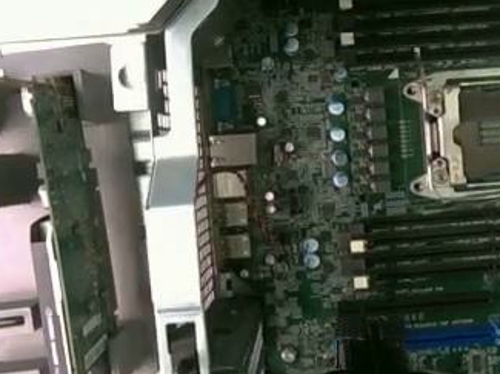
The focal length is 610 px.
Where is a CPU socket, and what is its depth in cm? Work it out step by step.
Pixel: (493, 120)
Edge pixels: (489, 68), (499, 195)
Size in pixels = sqrt((499 - 489)**2 + (195 - 68)**2) = 127 px
Real size ~ 7.5 cm
Distance from the camera = focal length * real size / size in pixels = 610 * 7.5 / 127 = 36.0 cm
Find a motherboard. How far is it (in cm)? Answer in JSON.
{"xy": [474, 166], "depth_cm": 35.3}
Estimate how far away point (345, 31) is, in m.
0.338
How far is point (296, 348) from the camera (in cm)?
35.5
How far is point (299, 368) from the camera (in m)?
0.355
